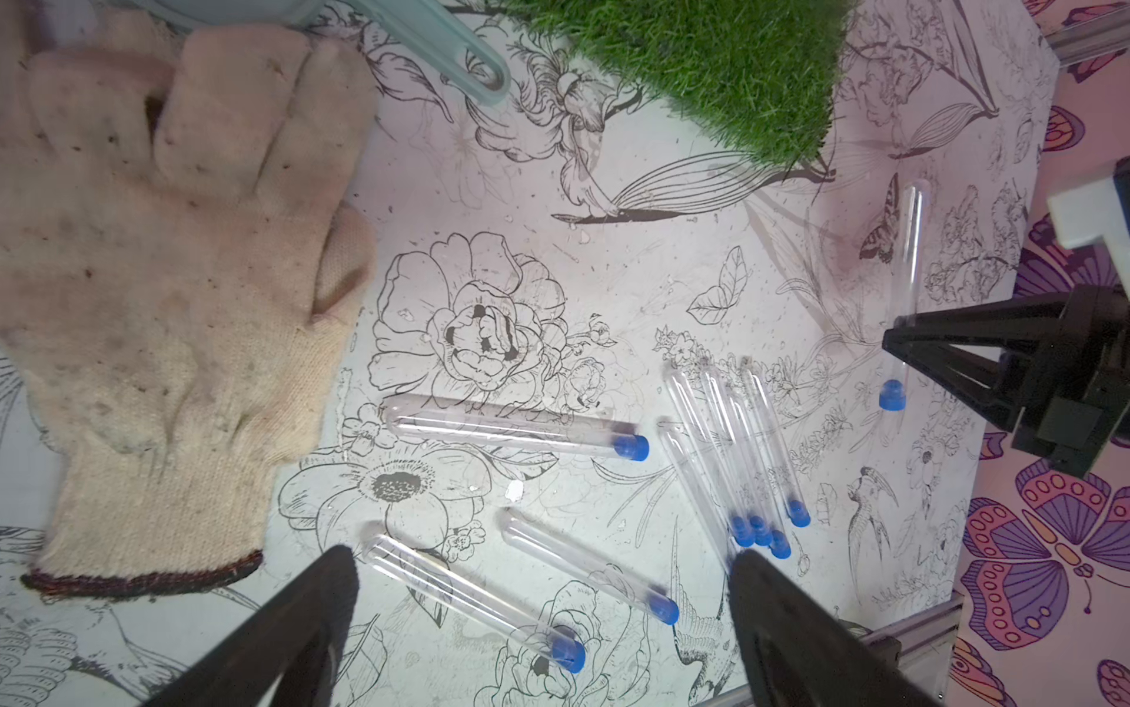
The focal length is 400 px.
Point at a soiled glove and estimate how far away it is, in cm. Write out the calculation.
Position in the image: (166, 294)
Edges: (189, 35), (189, 592)
Apparent size = 592 − 35 = 557 px
Real size ≈ 19.6 cm
Distance from the camera = focal length × real size / apparent size = 400 × 19.6 / 557 = 14.1 cm
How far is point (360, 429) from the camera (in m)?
0.190
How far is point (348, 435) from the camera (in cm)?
18.8
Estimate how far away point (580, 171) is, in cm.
22.8
